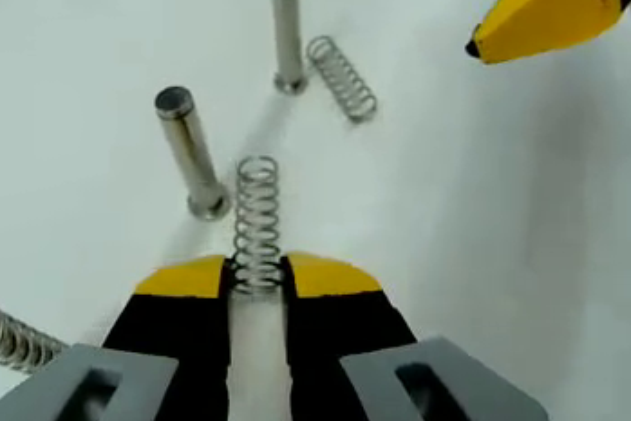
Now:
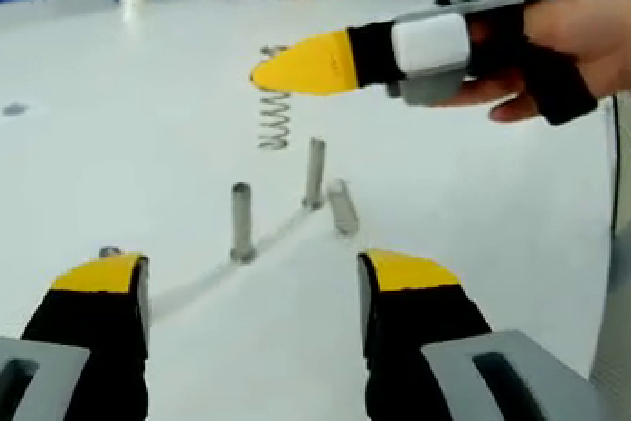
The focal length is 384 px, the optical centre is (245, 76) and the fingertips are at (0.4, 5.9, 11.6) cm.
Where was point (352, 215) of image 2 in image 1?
[359, 87]
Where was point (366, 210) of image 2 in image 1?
[374, 75]
